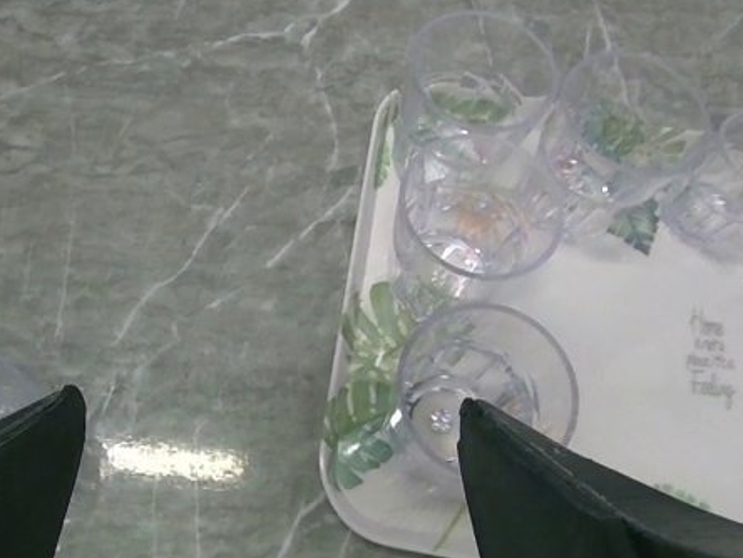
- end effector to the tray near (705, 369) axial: 16.1 cm.
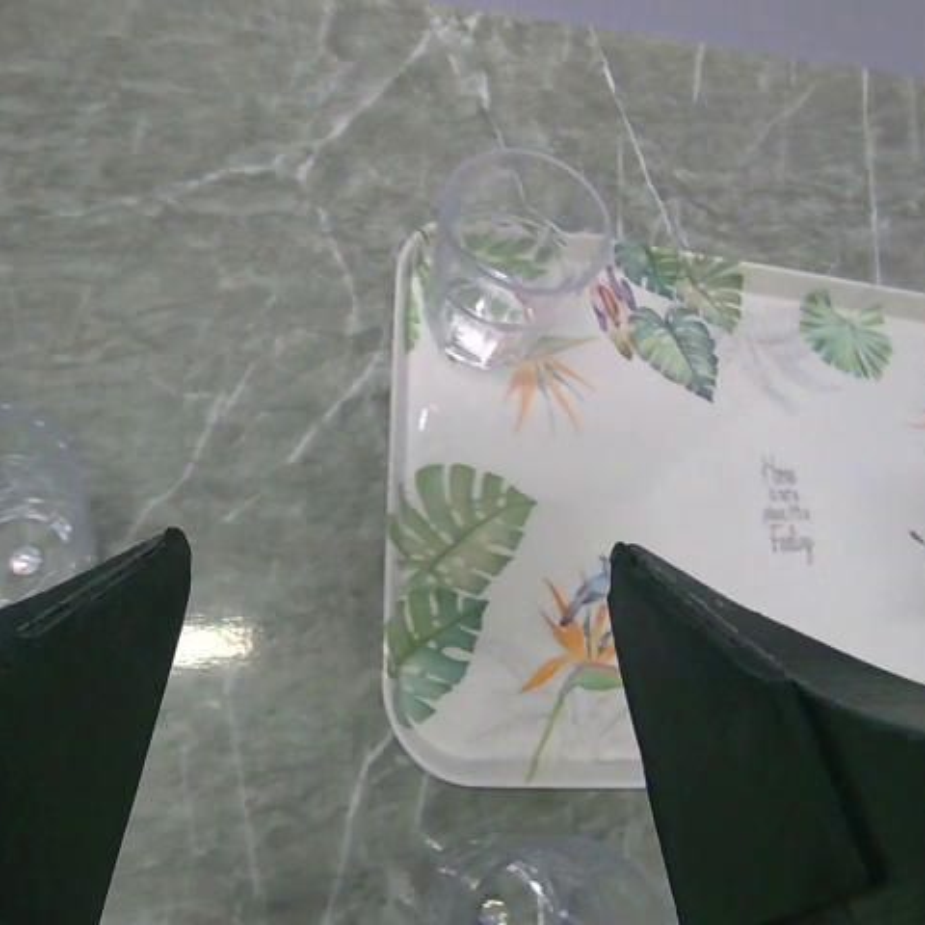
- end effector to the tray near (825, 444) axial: 22.3 cm.
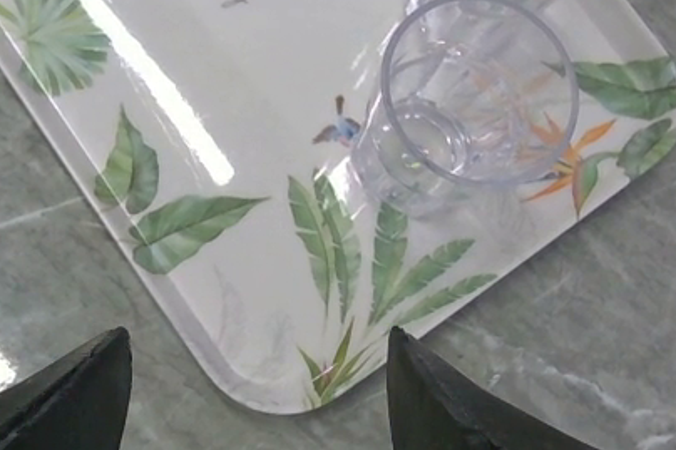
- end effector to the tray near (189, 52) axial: 22.9 cm.
